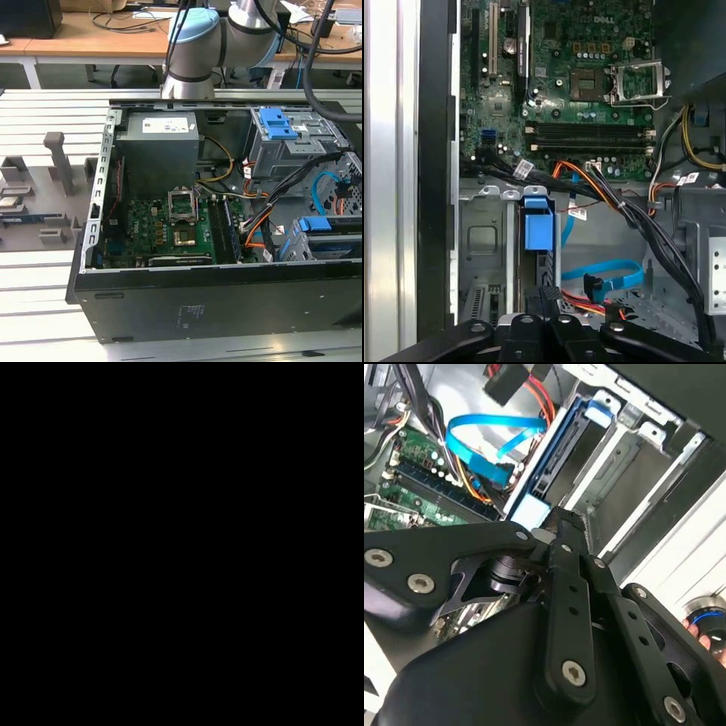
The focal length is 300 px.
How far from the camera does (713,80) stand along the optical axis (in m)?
0.301

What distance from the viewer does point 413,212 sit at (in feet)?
1.185

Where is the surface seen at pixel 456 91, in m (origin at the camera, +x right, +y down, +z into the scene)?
(-0.062, -0.063, 0.206)

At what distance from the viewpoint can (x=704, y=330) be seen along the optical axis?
0.258 meters

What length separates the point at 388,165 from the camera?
358 millimetres

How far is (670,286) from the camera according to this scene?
354mm

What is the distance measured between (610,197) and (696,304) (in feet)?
0.401

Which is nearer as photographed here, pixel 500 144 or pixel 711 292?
pixel 711 292

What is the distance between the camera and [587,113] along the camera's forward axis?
37.5cm

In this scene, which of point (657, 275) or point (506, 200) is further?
point (657, 275)

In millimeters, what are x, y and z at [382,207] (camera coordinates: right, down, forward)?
(-202, 32, 355)

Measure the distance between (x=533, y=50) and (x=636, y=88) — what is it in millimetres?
138

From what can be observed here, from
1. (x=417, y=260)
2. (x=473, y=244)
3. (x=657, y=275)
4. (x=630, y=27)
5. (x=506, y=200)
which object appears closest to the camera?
(x=417, y=260)

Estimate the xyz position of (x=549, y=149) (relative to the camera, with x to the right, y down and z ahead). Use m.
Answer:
(0.004, -0.037, 0.354)

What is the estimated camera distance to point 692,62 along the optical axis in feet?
1.073

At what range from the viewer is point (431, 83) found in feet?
0.648

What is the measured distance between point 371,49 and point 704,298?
1.456 feet

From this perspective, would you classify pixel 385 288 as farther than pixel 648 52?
No

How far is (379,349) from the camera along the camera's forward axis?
350 millimetres

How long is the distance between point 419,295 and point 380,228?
20.2 cm

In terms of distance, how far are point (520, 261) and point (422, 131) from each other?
0.117 metres

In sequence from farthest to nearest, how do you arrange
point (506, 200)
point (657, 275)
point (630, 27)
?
1. point (630, 27)
2. point (657, 275)
3. point (506, 200)

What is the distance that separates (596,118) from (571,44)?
9.7 centimetres
